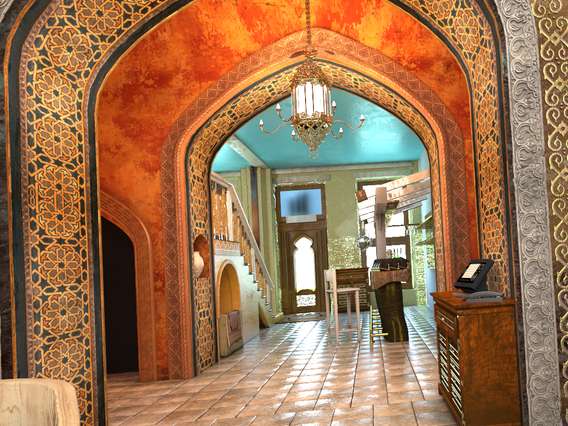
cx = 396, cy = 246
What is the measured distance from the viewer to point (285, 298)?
14.4 m

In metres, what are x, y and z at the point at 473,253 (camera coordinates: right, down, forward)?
(1.08, 0.10, 6.73)

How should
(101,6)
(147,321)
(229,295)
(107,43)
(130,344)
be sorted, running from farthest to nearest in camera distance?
(229,295)
(130,344)
(147,321)
(107,43)
(101,6)

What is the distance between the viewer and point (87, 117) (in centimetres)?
434

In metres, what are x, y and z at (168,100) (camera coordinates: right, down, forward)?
(-3.22, -2.03, 6.55)

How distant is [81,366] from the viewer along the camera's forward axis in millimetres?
4052

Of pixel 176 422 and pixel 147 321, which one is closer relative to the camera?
pixel 176 422

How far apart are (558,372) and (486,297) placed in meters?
0.74

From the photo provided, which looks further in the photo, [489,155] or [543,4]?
[489,155]

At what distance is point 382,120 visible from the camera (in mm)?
10150

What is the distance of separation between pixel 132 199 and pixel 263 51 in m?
2.71

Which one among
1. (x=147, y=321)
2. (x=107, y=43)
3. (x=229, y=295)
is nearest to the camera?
(x=107, y=43)

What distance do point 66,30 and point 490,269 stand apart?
13.3ft

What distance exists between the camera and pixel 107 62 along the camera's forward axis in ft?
14.4

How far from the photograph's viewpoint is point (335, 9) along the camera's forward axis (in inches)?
253

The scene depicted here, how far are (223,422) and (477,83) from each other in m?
3.90

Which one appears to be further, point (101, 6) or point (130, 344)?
point (130, 344)

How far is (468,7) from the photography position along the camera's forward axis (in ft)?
12.6

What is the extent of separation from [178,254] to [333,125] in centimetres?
497

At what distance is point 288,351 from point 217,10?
5234 millimetres

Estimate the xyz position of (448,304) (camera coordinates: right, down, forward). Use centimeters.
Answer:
(42, 47, 382)

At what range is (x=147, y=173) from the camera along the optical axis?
256 inches

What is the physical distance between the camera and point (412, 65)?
6.76 metres
